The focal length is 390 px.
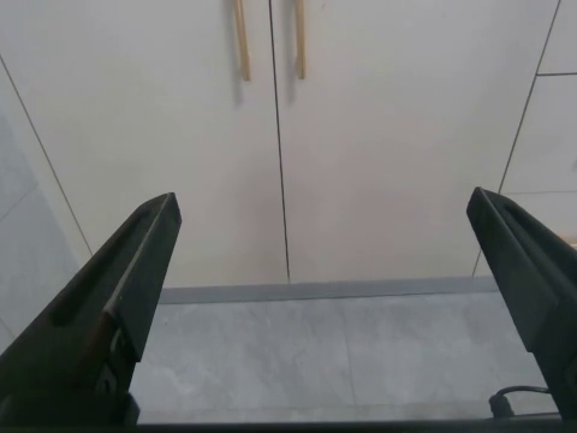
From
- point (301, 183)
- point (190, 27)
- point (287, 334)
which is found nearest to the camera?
point (190, 27)

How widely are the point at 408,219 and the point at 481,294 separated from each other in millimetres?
342

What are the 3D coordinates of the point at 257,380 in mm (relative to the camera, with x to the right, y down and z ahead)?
(-64, 341, 816)

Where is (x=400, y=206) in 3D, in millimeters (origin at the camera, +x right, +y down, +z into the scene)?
(209, -19, 728)

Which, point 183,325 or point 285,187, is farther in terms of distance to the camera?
point 183,325

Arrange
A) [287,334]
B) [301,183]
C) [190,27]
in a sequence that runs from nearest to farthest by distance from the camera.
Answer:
[190,27] → [301,183] → [287,334]

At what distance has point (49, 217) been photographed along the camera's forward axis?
27.56 inches

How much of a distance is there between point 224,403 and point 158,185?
1.470 ft

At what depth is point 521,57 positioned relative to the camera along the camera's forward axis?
1.849ft

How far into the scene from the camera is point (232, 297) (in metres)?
0.961

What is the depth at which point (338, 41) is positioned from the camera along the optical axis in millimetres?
543

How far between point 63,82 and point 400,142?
518 millimetres

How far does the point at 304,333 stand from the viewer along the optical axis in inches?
35.08

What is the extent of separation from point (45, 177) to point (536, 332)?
2.437ft

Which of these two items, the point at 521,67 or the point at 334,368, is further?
the point at 334,368

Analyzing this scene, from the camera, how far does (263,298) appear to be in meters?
0.956

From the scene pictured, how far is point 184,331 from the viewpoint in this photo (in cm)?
91.3

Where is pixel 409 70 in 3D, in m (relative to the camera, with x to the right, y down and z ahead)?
(0.176, -0.214, 0.571)

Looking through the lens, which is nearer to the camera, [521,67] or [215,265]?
[521,67]

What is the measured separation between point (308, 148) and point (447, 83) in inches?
9.16

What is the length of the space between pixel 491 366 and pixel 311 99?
653 mm

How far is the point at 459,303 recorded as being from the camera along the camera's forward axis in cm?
91.3

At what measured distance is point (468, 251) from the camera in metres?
0.810
